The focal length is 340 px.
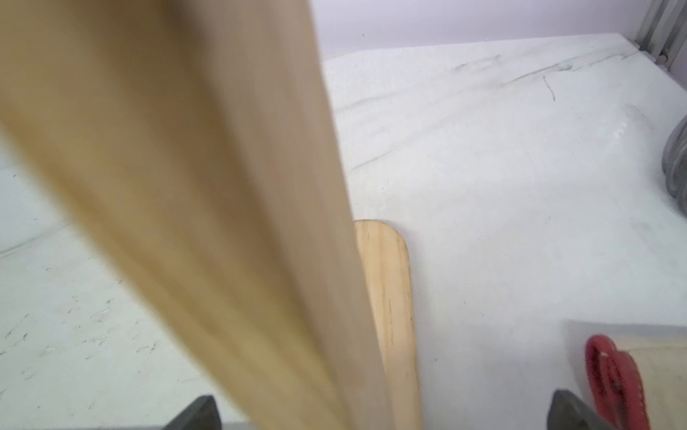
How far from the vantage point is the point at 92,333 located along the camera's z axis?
0.581ft

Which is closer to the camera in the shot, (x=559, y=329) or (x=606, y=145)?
(x=559, y=329)

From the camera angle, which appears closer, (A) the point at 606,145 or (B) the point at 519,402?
(B) the point at 519,402

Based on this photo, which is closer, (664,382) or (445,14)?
(664,382)

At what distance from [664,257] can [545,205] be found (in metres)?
0.061

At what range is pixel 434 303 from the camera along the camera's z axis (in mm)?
162

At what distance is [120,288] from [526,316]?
20.5 centimetres

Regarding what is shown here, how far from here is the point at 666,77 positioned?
0.265 metres

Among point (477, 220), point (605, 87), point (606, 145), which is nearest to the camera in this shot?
point (477, 220)

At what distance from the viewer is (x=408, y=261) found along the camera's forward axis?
6.95 inches

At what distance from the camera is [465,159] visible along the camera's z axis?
227 mm

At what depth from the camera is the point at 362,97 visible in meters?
0.291

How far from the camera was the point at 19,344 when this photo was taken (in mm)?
178

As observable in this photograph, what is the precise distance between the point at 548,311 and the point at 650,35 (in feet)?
1.177

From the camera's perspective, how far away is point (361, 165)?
0.765 ft

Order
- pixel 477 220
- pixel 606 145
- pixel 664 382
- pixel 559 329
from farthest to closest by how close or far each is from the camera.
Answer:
pixel 606 145 > pixel 477 220 > pixel 559 329 > pixel 664 382

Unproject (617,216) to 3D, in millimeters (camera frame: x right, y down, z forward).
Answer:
(158, 1, 181)

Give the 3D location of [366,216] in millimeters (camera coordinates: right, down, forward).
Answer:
(15, 1, 204)

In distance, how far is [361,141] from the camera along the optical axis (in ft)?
0.823

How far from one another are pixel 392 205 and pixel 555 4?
0.961ft

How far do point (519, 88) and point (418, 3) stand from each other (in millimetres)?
137

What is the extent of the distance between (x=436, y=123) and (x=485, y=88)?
6.6 centimetres

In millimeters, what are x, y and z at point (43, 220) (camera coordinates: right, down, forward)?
(-184, 3, 234)
